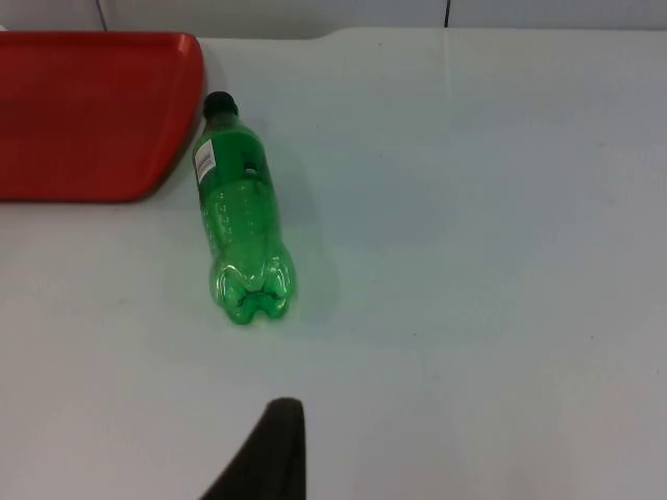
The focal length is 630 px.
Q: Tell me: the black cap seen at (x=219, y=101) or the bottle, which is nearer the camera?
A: The bottle is in front.
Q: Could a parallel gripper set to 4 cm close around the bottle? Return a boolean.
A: false
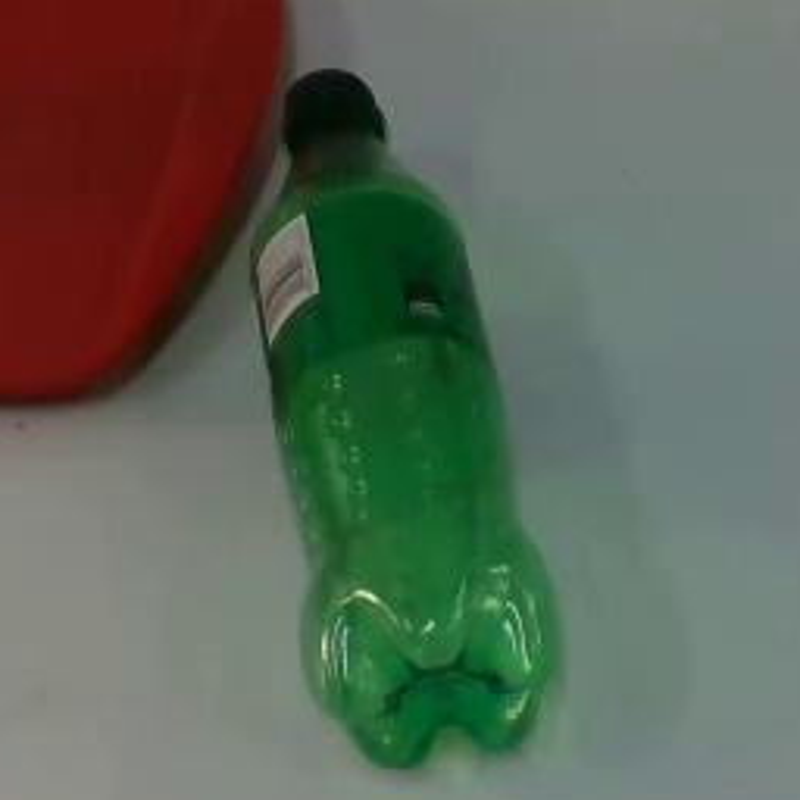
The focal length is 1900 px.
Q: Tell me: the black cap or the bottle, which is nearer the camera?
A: The bottle is in front.
